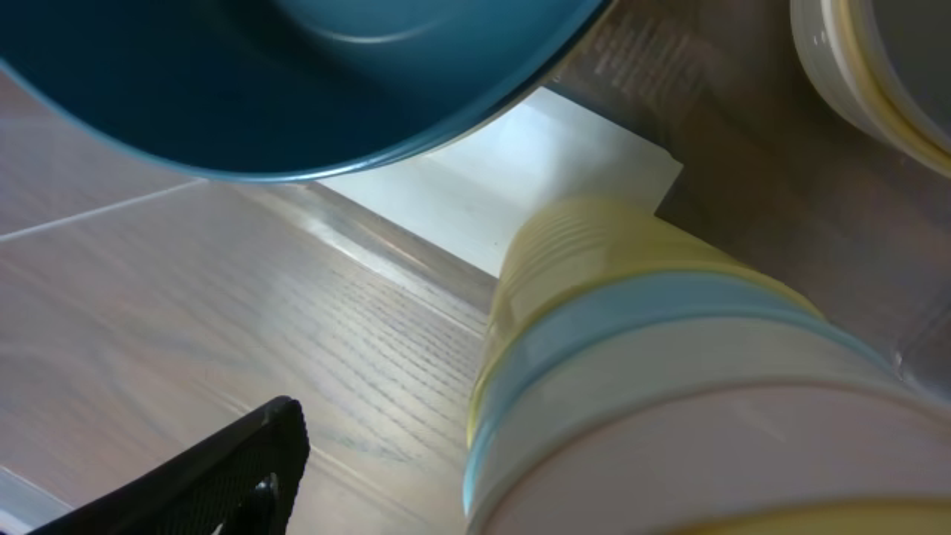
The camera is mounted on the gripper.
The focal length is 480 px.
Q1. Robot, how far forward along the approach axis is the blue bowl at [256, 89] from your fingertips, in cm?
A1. ~7.4 centimeters

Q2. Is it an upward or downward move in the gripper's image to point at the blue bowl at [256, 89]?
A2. Up

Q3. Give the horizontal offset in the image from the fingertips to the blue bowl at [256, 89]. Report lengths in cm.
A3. 6.2 centimeters left

